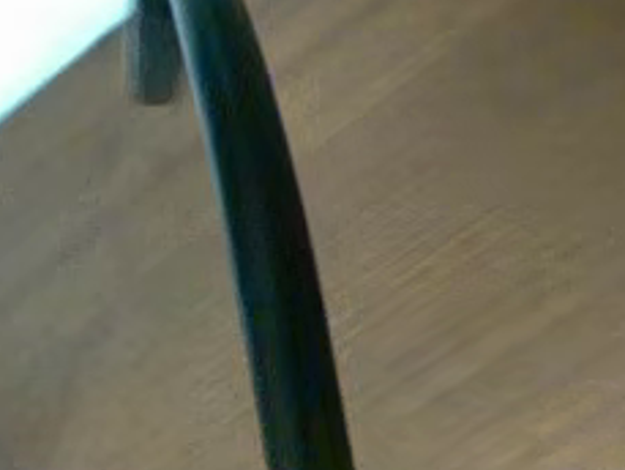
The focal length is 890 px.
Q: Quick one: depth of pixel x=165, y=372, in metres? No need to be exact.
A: approx. 0.46 m
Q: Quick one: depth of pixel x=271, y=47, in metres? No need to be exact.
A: approx. 0.49 m
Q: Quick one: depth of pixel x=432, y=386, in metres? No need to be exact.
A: approx. 0.40 m
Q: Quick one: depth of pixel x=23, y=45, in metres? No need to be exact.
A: approx. 0.52 m
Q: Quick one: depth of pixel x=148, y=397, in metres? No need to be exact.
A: approx. 0.46 m
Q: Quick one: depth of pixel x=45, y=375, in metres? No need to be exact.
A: approx. 0.49 m
